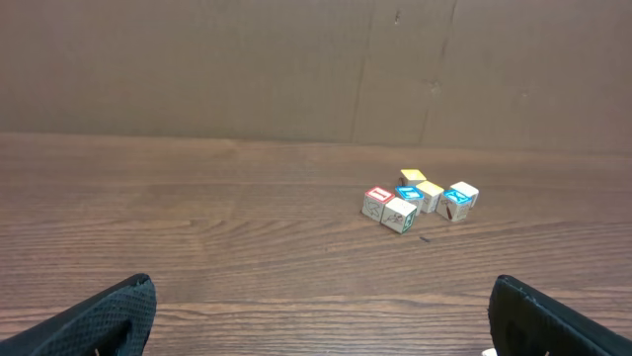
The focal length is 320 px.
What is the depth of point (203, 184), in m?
0.459
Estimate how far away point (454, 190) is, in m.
0.450
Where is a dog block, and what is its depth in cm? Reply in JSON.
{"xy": [452, 208], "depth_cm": 43.0}
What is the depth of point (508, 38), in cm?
57.8
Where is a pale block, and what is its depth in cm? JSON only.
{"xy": [398, 217], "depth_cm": 39.4}
